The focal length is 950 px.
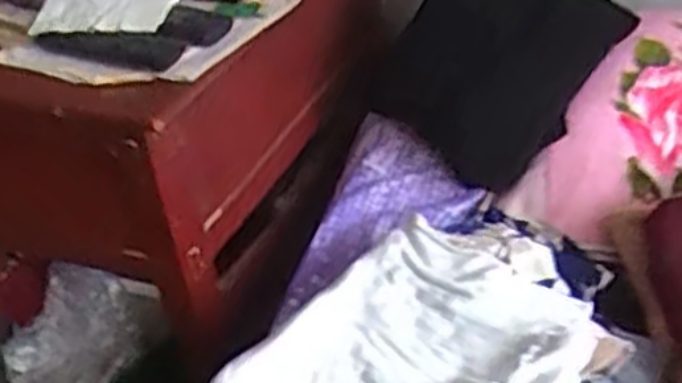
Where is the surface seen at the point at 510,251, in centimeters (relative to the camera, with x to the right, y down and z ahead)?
(14.8, 5.2, 83.1)

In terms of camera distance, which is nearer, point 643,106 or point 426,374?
point 426,374

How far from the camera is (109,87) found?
2.626ft

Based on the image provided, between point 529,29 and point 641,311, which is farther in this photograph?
point 529,29

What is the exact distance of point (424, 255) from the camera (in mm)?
834

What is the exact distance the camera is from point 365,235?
3.148 ft

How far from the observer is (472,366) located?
757 millimetres

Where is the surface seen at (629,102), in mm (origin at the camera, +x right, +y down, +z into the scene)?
(284, -88, 931)

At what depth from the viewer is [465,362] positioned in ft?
2.49

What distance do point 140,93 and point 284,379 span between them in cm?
26.5

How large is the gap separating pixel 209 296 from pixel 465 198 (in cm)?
27.1

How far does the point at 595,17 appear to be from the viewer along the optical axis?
0.98m

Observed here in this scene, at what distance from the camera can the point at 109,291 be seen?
1.13m

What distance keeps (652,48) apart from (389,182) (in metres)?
0.30

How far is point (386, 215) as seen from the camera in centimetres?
96.4

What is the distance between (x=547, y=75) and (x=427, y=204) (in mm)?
255

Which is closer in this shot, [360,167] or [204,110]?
[204,110]

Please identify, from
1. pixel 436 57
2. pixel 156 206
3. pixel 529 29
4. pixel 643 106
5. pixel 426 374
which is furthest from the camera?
pixel 436 57

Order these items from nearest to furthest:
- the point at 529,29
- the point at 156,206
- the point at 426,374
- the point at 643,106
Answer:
the point at 426,374
the point at 156,206
the point at 643,106
the point at 529,29

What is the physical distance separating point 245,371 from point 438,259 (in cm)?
19.5

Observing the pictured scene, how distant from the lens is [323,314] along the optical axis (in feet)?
2.65

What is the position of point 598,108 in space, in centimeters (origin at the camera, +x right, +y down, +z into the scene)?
(25.2, -8.1, 92.8)

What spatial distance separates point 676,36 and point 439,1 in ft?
0.95
